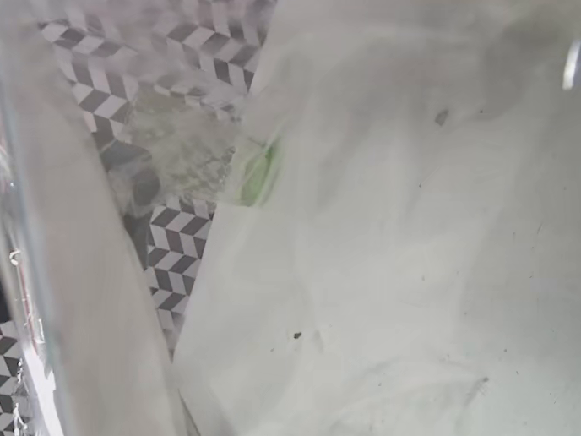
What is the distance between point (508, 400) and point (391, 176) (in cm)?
14.6

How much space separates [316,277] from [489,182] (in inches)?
5.21

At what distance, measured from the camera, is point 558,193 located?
29.0cm

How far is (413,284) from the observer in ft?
1.119

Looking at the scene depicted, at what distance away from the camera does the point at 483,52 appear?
0.349 meters

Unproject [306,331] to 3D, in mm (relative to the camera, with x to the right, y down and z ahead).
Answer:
(9, 74, 403)

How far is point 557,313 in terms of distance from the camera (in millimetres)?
275

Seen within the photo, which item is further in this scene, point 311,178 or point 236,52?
point 236,52

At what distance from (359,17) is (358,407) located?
265mm

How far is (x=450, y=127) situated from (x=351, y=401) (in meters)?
0.154

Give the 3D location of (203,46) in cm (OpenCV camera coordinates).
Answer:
(-9.4, -16.5, 60.6)

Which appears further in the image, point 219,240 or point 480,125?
point 219,240

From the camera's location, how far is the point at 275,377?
0.418 m

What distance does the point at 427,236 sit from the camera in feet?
1.128

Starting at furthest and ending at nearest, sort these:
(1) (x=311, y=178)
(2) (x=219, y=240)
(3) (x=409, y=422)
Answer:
1. (2) (x=219, y=240)
2. (1) (x=311, y=178)
3. (3) (x=409, y=422)

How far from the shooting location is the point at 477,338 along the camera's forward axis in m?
0.300

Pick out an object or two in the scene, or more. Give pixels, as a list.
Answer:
- plastic wrap [103, 24]

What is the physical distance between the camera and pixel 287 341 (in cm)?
41.8
